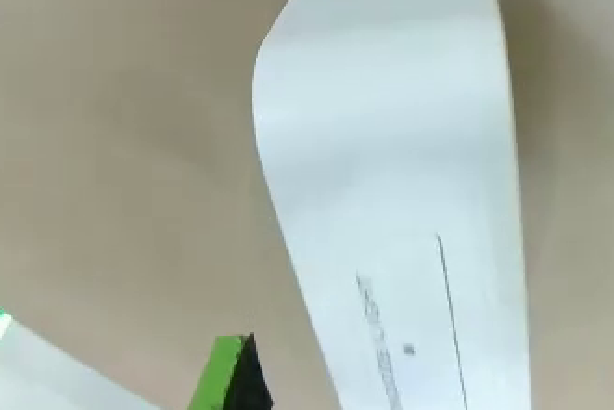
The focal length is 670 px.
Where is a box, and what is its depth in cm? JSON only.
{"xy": [401, 223], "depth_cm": 13.0}
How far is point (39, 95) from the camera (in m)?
0.20
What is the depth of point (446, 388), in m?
0.15
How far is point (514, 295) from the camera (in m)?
0.14
